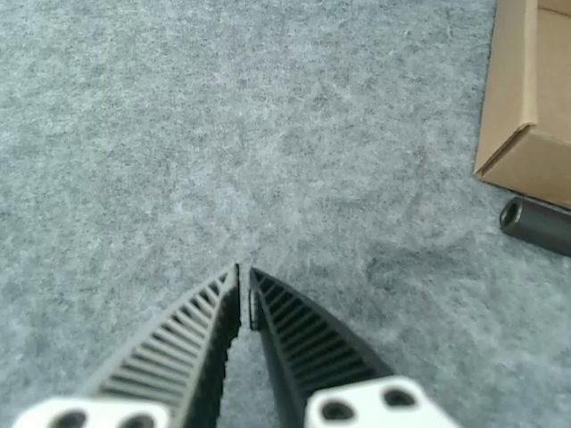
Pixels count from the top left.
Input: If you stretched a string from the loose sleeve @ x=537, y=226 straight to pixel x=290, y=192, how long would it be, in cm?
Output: 11.2 cm
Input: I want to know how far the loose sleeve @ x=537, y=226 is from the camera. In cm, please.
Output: 17.7 cm
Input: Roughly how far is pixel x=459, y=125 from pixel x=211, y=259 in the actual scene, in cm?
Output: 15.5 cm
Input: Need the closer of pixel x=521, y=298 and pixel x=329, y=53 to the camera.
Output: pixel x=521, y=298
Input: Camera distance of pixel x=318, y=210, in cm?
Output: 19.7 cm
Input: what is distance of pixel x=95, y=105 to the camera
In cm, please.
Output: 22.2 cm
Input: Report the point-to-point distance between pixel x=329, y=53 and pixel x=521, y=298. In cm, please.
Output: 17.2 cm
